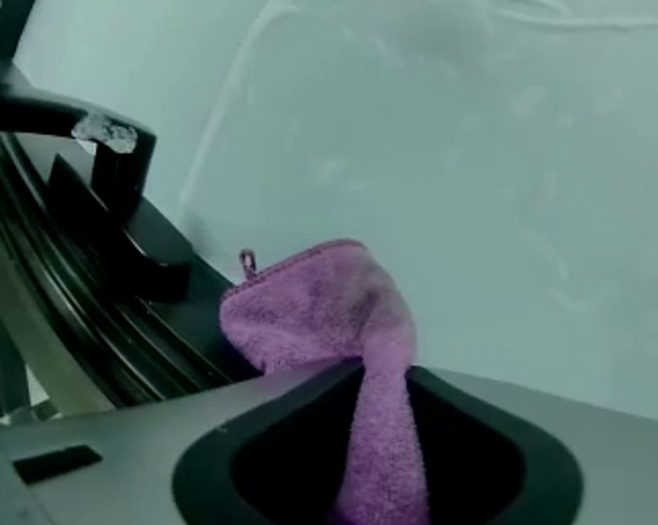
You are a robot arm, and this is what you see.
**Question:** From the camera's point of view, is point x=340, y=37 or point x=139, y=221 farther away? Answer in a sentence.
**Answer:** Looking at point x=139, y=221 and point x=340, y=37, the one further back is point x=139, y=221.

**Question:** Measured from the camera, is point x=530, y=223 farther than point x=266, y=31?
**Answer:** no

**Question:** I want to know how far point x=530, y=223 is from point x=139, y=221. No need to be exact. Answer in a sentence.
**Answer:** The distance of point x=530, y=223 from point x=139, y=221 is about 0.19 meters.

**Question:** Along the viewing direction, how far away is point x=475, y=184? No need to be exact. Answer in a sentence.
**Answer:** Relative to the camera, point x=475, y=184 sits at a depth of 0.12 meters.

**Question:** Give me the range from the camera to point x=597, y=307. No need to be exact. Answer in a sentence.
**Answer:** The camera sees point x=597, y=307 at a depth of 0.11 meters.

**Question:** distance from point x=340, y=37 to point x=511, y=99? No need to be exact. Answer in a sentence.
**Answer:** Measured point to point, point x=340, y=37 and point x=511, y=99 are 0.09 meters apart.

